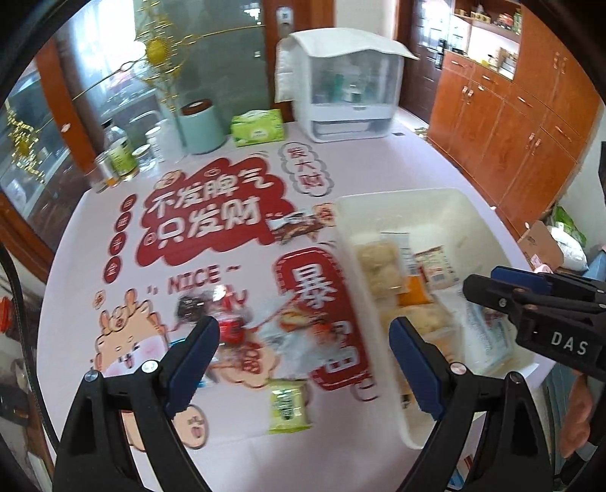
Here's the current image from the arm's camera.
The actual distance between the brown wrapper at (295, 227) and the small green packet at (288, 405) is close to 10.0 inches.
The picture puts the small green packet at (288, 405) at a depth of 8.8 inches.
The depth of the round worktop at (379, 170) exceeds that of the spot at (375, 250) by 6.0 inches.
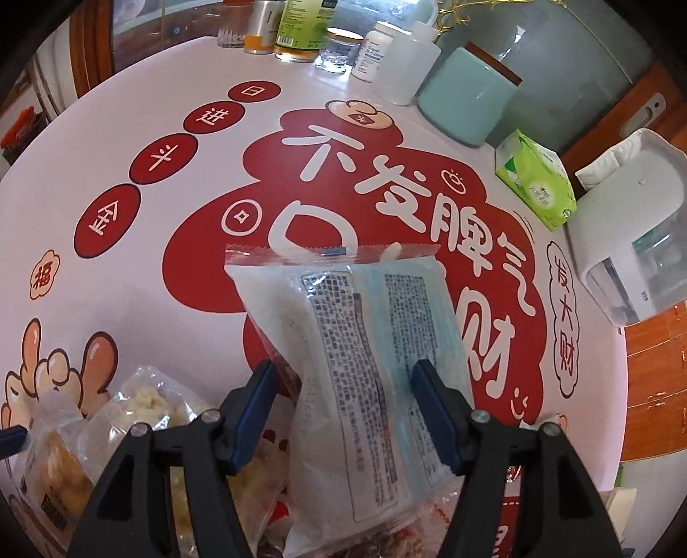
The actual distance between the teal canister at (468, 95) and the spot at (474, 172) is close to 4.0 inches.
The picture puts the green tissue pack at (537, 180) at a depth of 9.7 inches.
The depth of the spot at (524, 117) exceeds that of the teal canister at (468, 95) by 2.6 inches.
